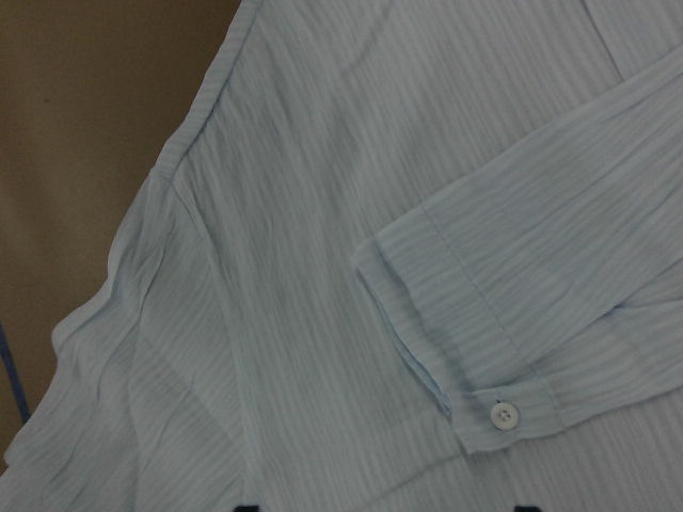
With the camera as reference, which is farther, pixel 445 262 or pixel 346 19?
pixel 346 19

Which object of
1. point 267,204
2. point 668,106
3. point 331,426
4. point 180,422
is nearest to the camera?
point 668,106

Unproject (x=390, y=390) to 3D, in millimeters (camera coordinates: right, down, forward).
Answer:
(24, 69, 249)

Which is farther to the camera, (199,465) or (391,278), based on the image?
(199,465)

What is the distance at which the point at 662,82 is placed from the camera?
0.680ft

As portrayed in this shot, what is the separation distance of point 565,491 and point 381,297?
0.12m

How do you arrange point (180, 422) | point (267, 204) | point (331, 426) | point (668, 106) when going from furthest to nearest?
point (180, 422), point (267, 204), point (331, 426), point (668, 106)

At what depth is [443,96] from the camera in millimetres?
243

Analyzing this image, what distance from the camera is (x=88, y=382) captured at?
1.089ft

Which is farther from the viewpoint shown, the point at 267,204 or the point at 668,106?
the point at 267,204

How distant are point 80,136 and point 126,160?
46 mm

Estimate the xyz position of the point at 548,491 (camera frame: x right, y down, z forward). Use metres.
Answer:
(0.091, 0.105, 0.218)

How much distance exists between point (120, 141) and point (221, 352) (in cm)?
15.5

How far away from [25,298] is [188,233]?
15.4 centimetres

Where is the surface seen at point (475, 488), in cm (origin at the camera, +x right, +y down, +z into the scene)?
(6.2, 10.9, 23.0)

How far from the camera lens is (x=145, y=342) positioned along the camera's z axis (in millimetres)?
313

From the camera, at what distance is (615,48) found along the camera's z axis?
0.705 ft

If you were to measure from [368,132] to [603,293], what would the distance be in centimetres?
13.5

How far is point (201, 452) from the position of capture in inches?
11.63

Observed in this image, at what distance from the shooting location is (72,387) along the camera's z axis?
338 millimetres

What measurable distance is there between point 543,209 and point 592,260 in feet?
0.10

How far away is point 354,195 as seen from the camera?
261 millimetres

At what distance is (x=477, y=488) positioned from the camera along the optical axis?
0.754ft
